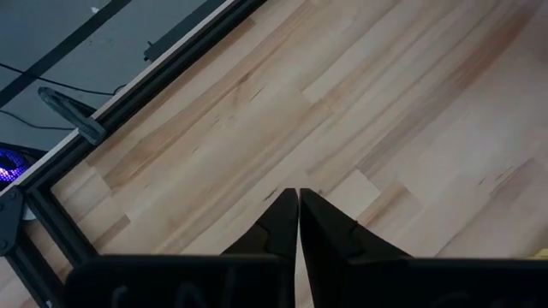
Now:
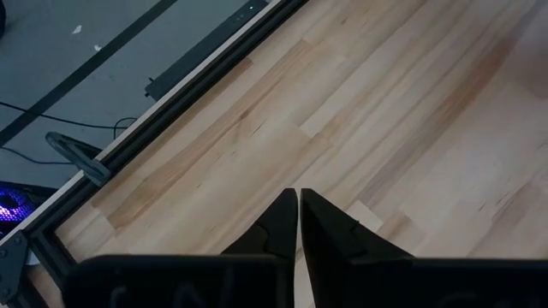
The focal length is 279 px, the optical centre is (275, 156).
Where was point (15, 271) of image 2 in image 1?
[12, 225]
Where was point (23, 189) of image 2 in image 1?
[21, 151]
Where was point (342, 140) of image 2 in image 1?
[345, 108]
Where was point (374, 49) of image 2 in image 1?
[384, 13]
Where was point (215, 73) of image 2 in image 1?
[215, 32]
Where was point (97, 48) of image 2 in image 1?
[94, 10]
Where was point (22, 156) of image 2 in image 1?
[20, 120]
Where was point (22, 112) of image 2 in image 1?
[20, 74]
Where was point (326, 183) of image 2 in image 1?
[328, 150]
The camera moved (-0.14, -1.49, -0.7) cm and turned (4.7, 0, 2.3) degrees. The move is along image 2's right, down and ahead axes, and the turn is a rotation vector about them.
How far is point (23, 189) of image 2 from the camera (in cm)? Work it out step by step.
In image 1: (21, 151)
Lens distortion: small
Without the rotation = (21, 151) rotated by (-4.7, 0, -2.3) degrees = (21, 184)
Parallax in y = 184 - 189 = -5 px, too small to triangulate
Depth ≈ 77.0 cm
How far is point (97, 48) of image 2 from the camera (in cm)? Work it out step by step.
In image 1: (94, 10)
Lens distortion: small
Without the rotation = (94, 10) rotated by (-4.7, 0, -2.3) degrees = (96, 45)
Parallax in y = 45 - 48 = -3 px, too small to triangulate
Depth ≈ 144.3 cm
